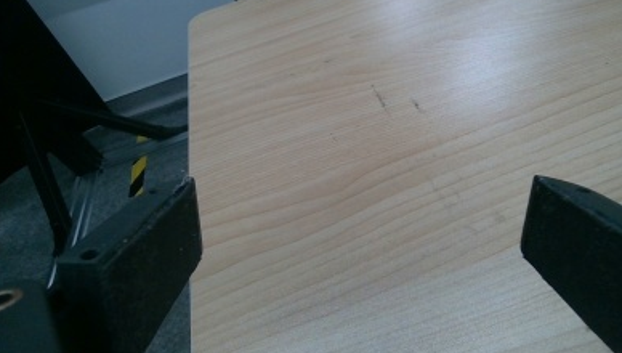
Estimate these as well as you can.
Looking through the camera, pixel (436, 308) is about 6.2 inches away.
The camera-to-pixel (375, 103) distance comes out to 10.1 inches.
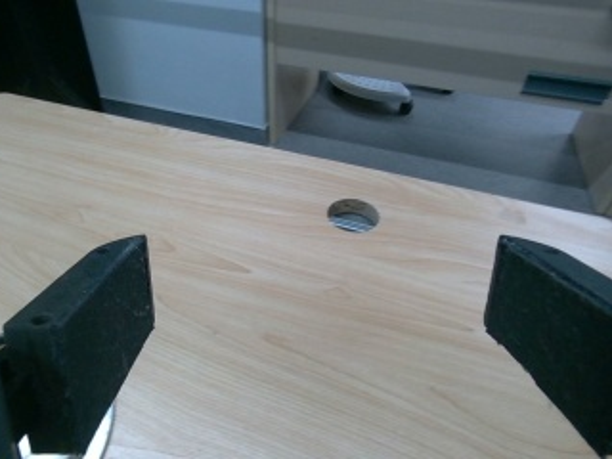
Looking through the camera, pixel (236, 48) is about 54.9 inches away.
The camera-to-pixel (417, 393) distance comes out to 10.7 inches.
